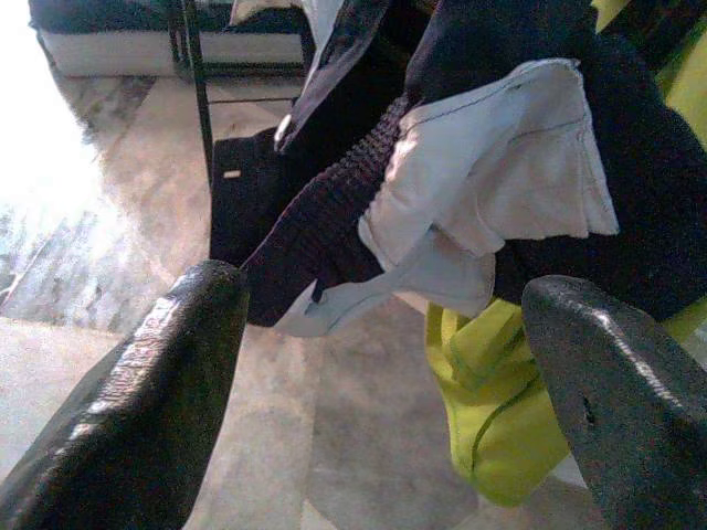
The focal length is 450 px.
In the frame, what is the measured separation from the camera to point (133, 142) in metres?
1.031

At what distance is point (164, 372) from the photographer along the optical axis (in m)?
0.061

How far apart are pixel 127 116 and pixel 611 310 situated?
4.012ft

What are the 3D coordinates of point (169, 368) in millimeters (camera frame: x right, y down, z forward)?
(-26, 14, 62)

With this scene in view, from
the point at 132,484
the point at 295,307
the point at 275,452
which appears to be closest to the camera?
the point at 132,484

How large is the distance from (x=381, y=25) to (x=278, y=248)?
0.150m

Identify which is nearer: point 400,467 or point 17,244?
point 400,467

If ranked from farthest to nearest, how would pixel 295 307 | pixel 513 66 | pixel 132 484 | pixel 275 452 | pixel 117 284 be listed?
pixel 117 284 → pixel 275 452 → pixel 295 307 → pixel 513 66 → pixel 132 484

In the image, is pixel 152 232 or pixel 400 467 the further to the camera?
pixel 152 232

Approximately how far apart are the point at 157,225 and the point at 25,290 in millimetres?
252

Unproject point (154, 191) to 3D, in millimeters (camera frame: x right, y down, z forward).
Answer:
(-438, -158, 964)

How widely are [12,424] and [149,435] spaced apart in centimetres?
81.2

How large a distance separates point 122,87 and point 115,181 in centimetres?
33.2

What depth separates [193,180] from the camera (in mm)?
1005

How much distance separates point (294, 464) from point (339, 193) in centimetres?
60.5

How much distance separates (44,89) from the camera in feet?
3.503

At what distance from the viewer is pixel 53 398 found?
2.291 feet

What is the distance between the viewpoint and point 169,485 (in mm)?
63

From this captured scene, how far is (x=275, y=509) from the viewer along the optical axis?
666mm

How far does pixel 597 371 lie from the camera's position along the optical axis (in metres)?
0.072

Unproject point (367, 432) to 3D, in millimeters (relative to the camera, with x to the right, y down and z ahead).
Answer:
(17, 285, 762)

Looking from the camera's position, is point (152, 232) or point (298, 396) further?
point (152, 232)

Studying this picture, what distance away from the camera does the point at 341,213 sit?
22.6 centimetres
